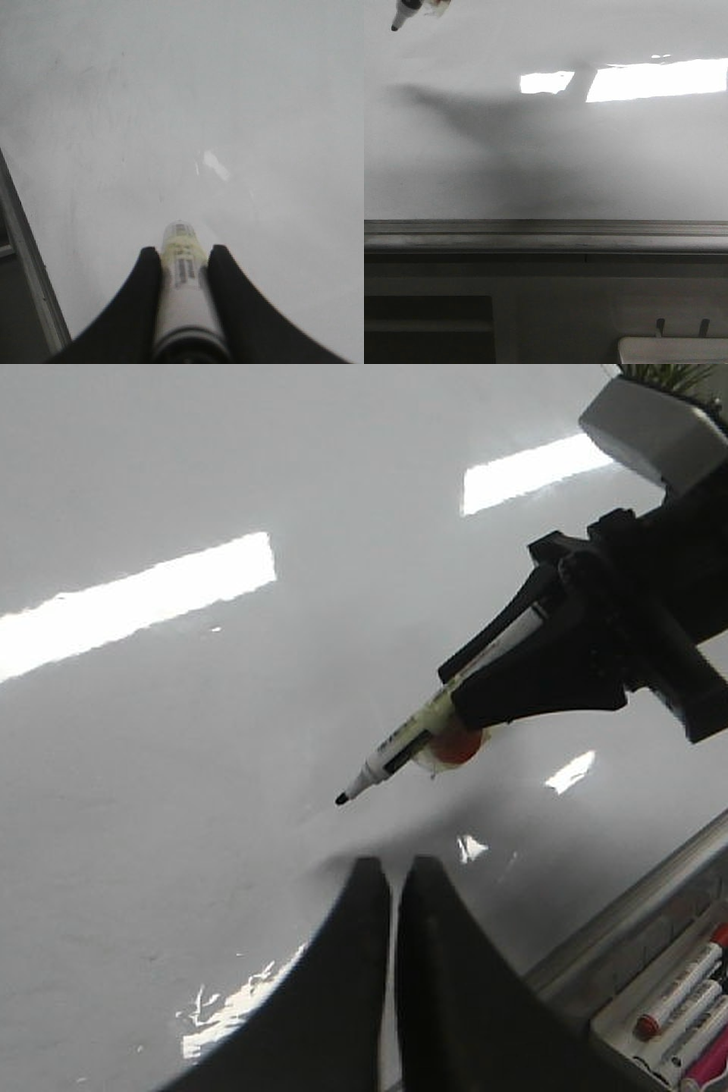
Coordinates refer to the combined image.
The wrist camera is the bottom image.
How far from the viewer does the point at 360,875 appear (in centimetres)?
10.6

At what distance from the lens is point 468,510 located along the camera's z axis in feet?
1.740

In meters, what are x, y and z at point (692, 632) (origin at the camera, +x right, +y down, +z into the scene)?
(0.141, -0.041, 0.317)

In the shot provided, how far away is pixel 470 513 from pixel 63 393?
26.9cm

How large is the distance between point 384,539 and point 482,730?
0.644 feet

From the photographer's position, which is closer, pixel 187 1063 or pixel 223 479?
pixel 187 1063

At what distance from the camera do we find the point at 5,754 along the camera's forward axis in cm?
33.9

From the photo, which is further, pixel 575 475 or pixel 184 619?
pixel 575 475

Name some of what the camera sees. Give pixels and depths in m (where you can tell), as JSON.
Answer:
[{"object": "potted plant", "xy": [666, 375]}, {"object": "marker", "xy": [416, 744], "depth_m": 0.328}, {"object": "whiteboard", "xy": [137, 744], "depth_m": 0.365}, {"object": "white tray", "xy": [699, 1007], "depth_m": 0.569}]

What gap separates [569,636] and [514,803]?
16.4 cm

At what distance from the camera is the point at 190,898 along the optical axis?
35.0 centimetres

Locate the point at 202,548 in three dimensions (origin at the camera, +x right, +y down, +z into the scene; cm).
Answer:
(-9.1, -10.1, 42.2)

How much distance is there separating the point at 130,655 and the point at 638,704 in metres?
0.350

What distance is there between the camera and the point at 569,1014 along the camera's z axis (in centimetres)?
54.7

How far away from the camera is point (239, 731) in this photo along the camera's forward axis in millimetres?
391

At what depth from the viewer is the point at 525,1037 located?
7.0 centimetres

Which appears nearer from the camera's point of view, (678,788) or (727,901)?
(678,788)

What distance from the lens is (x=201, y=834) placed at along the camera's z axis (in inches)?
14.25
